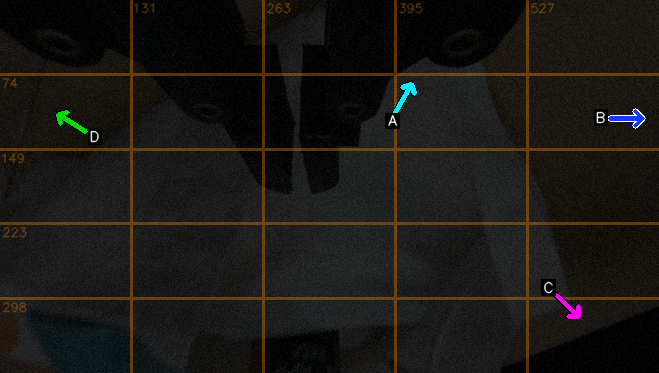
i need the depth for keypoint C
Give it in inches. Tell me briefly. Keypoint C lies at roughly 11 inches from the camera.
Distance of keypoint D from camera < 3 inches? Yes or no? no
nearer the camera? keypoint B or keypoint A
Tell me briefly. Of keypoint B and keypoint A, nearest the camera position is keypoint A.
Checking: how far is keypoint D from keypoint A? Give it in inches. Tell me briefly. A straight line from keypoint D to keypoint A would be 6 inches long.
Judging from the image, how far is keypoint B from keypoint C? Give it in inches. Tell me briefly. The vector from keypoint B to keypoint C has a length of 8 inches.
